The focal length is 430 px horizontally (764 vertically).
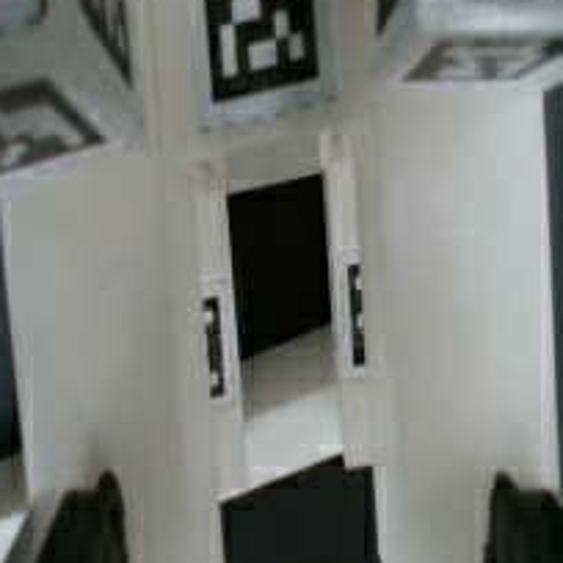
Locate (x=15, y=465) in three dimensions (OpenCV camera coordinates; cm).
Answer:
(-13.0, 5.1, 21.4)

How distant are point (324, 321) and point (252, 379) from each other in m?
0.044

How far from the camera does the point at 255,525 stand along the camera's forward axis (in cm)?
23.2

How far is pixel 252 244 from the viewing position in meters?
0.197

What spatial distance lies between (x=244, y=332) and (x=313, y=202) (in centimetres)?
4.8

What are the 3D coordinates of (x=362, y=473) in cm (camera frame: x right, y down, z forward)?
(4.2, 5.6, 22.7)

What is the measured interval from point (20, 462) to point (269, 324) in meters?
0.128

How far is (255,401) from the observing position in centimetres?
16.6

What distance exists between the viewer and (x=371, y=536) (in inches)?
9.34

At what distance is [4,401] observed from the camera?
8.43 inches

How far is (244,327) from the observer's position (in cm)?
20.6

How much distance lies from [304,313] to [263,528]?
7.4cm

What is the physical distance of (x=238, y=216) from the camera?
194 millimetres

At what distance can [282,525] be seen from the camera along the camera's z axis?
0.234 meters

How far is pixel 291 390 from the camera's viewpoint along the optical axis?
163 millimetres

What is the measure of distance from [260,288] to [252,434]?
4.9 centimetres

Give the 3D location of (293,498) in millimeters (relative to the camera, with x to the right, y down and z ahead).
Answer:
(7, 64, 230)
